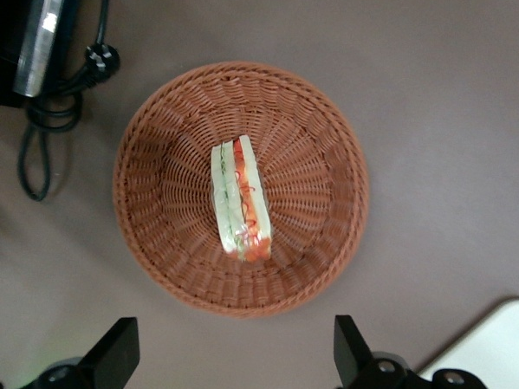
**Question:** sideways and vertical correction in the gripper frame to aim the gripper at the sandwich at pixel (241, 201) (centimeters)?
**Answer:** left 2 centimeters, up 3 centimeters

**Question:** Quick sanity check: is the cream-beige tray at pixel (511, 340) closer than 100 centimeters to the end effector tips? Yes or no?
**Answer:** yes

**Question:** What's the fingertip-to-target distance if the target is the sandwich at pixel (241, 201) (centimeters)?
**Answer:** 18 centimeters

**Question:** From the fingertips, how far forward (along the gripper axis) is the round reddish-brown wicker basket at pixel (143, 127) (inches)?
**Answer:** 9 inches

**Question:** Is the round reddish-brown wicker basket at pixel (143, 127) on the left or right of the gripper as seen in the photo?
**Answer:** left

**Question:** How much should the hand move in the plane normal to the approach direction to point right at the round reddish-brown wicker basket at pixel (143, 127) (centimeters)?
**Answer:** left 14 centimeters, up 11 centimeters

